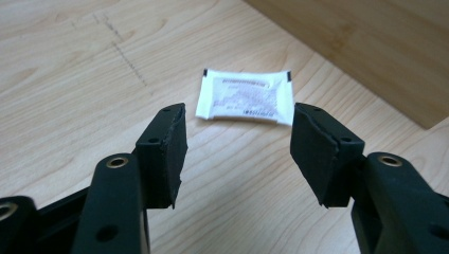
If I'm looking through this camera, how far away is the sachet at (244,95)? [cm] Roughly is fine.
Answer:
Approximately 16 cm.
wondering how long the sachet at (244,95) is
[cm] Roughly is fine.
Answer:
I'd guess 7 cm.
